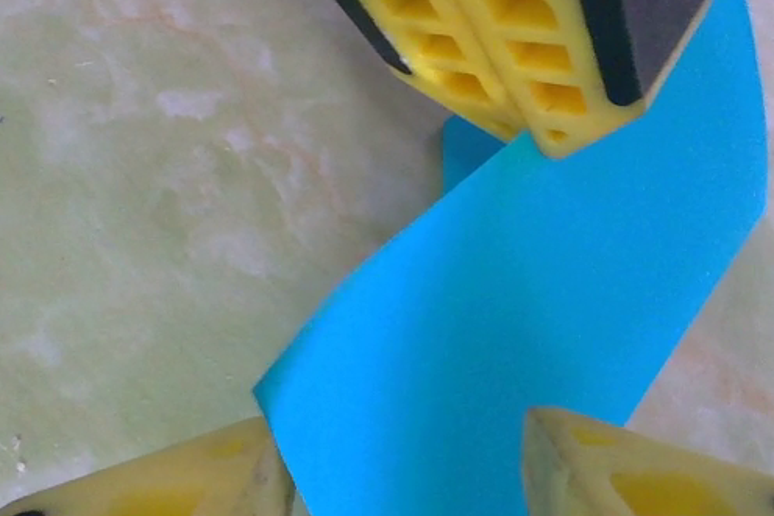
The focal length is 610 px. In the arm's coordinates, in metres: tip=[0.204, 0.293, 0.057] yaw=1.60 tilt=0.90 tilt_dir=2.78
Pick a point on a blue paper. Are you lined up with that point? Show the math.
Blue paper: pixel (415, 427)
Going straight down, the gripper lands at: (386, 442)
Offset right in the image ≈ 0.006 m
Offset up in the image ≈ 0.003 m
Image right, in the arm's axes = (cos(yaw), sin(yaw)) = (cos(1.60), sin(1.60)) = (-0.029, 1.000)
Image up, in the arm's axes = (-sin(yaw), cos(yaw)) = (-1.000, -0.029)
Move = offset right × image right + offset up × image up = 0.006 × (-0.029, 1.000) + 0.003 × (-1.000, -0.029) = (-0.003, 0.006) m
Target = tip + move = (0.204, 0.293) + (-0.003, 0.006) = (0.201, 0.299) m
Length of the move = √((-0.003)² + 0.006²) = 0.007 m
Lined up (within 0.02 m)? 0.007 < 0.02, so yes
